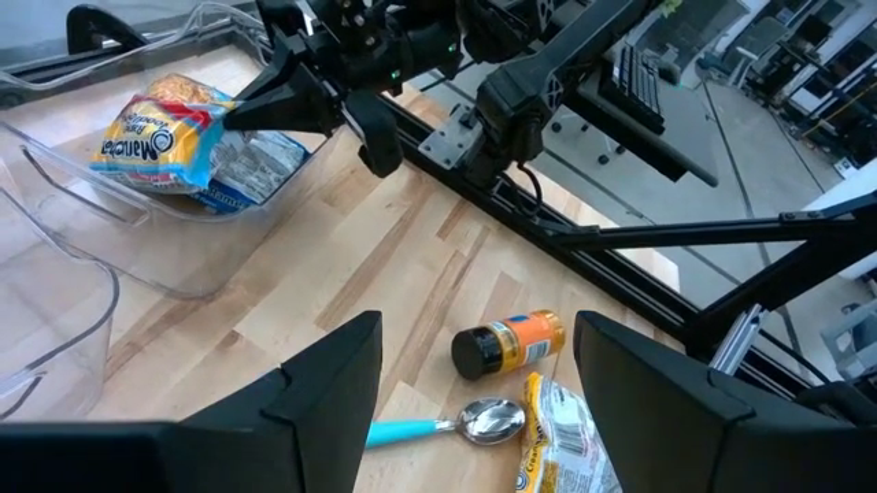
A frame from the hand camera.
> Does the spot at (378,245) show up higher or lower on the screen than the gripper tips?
Higher.
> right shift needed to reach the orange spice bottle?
Yes.
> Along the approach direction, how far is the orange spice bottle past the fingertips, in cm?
Approx. 24.2 cm.
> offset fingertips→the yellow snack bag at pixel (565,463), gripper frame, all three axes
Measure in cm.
Right 8.2 cm, down 21.0 cm, forward 16.3 cm.
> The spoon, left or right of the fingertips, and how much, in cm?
Right 2.7 cm.
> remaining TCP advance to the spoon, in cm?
Approx. 19.7 cm.
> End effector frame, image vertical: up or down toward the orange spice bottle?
Down.
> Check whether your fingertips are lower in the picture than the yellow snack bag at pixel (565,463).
No.
